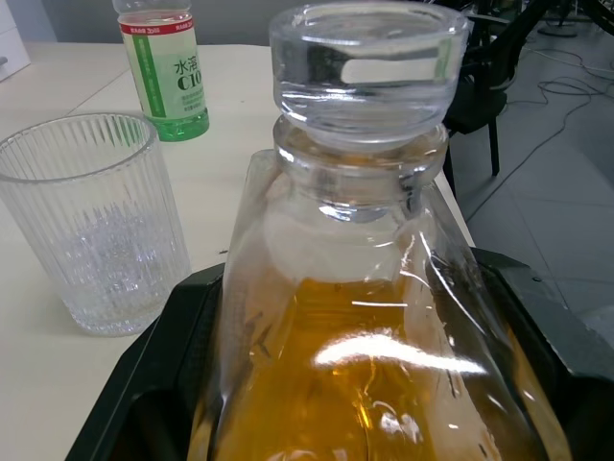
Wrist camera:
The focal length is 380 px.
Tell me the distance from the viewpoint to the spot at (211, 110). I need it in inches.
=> about 16.5 in
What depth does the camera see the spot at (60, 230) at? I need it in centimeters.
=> about 15.1 cm
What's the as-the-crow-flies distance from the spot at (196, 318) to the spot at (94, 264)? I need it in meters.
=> about 0.122 m
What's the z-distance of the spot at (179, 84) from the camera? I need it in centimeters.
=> about 33.8 cm
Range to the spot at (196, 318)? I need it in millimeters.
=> about 67 mm
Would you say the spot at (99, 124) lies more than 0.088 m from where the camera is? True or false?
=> true
